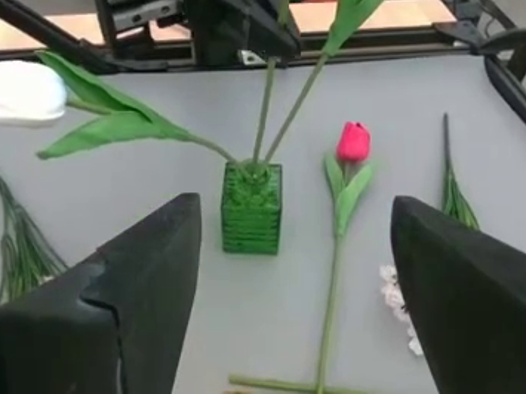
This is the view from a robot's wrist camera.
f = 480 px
From where the camera stands, is the green stem at pixel (323, 58) or the big green leaf at pixel (123, 126) closer?
Answer:
the big green leaf
The vase: how wide? Report lengths in inches.
Answer:
1.9 in
For this image, determine the depth of the vase. Report lengths in inches.
Answer:
15.7 in
